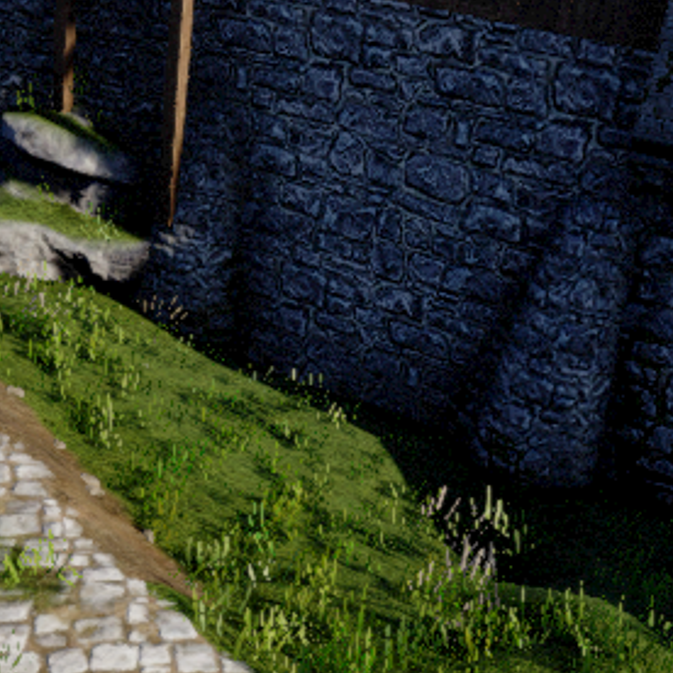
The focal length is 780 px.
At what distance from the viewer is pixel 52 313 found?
15.0 meters

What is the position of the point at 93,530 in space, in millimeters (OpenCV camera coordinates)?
(-2271, 1871, 7784)

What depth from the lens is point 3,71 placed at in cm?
1824

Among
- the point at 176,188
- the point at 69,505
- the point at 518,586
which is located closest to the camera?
the point at 69,505

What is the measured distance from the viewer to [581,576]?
10.5m

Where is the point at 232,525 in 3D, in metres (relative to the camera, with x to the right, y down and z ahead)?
(-1.22, 2.33, 9.72)

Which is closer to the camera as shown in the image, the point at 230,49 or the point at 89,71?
the point at 230,49

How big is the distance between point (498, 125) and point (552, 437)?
5.72m

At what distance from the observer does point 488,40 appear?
13.8 m

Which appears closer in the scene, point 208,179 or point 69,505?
point 69,505

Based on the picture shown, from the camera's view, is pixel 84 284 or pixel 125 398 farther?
pixel 84 284

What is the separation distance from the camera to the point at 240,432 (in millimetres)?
13014

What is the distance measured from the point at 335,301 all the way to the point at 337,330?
639mm

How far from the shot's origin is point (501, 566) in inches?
437

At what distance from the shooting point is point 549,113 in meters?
13.5

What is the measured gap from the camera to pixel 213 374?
15454 mm

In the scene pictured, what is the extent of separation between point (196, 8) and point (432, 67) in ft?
17.9

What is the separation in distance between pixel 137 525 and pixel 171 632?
113 inches

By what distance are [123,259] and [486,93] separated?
8.21 metres

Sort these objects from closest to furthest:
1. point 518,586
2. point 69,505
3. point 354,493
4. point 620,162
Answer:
point 69,505
point 518,586
point 354,493
point 620,162

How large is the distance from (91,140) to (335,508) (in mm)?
10295

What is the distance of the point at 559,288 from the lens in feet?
43.6

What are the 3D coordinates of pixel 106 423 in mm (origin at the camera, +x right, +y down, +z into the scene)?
(-3140, 1230, 11400)
